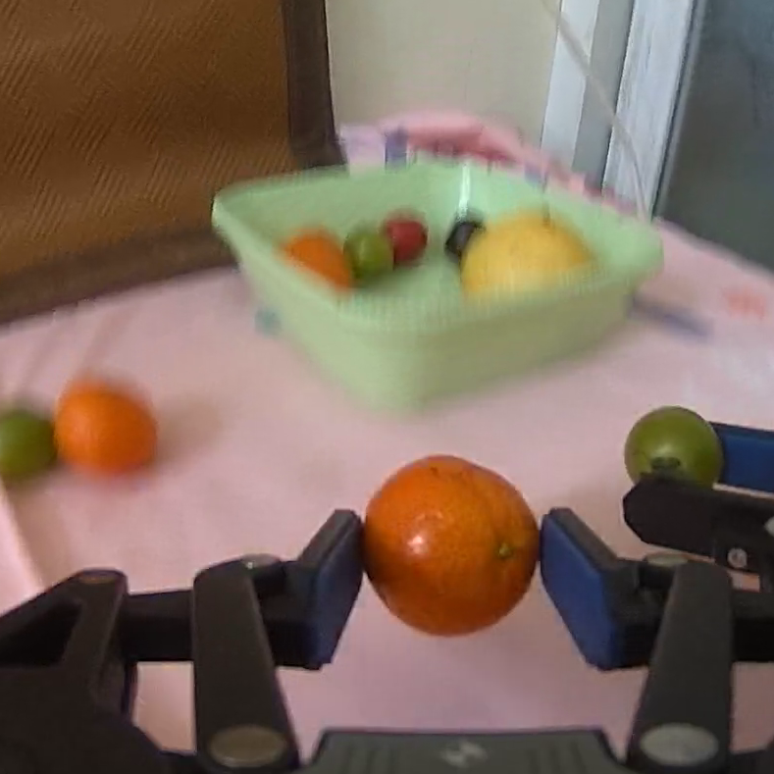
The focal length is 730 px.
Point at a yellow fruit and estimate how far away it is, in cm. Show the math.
Location: (523, 251)
Edges: (460, 269), (579, 237)
Apparent size = √((579 - 460)² + (269 - 237)²) = 123 px
True size ≈ 5.6 cm
Distance from the camera = focal length · true size / apparent size = 730 · 5.6 / 123 = 33.2 cm
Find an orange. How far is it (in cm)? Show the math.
Location: (446, 530)
Edges: (450, 457), (450, 635)
Apparent size = 635 - 457 = 178 px
True size ≈ 3.7 cm
Distance from the camera = focal length · true size / apparent size = 730 · 3.7 / 178 = 15.2 cm
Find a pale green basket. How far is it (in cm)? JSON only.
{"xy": [403, 339], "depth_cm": 25.9}
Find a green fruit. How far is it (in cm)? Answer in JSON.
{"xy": [670, 441], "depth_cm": 18.9}
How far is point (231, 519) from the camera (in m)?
0.230
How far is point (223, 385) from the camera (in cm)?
29.8
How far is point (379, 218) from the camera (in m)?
0.411
